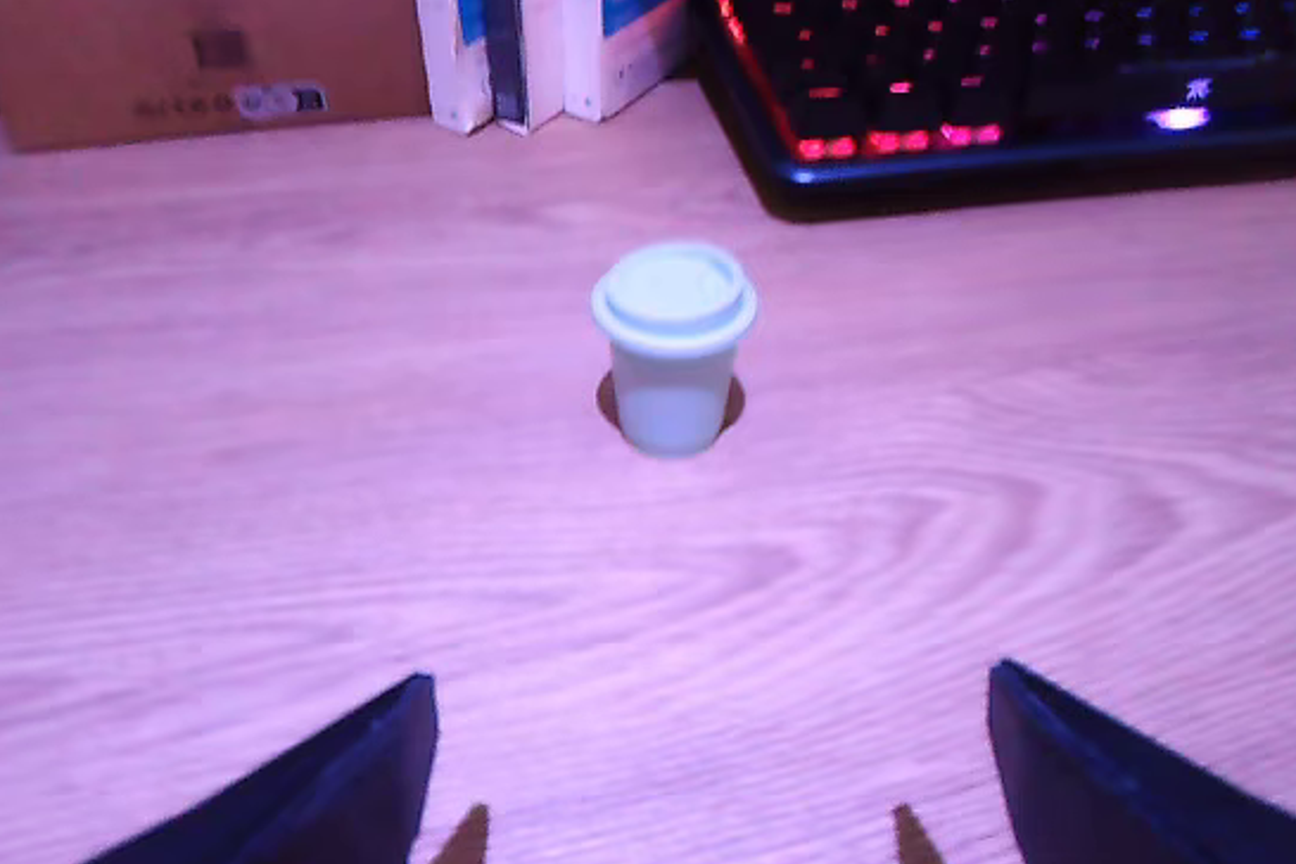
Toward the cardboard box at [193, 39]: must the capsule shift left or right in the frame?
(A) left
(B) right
(A)

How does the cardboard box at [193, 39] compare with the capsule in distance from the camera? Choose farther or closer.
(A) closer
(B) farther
(B)

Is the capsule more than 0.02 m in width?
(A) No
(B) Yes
(B)

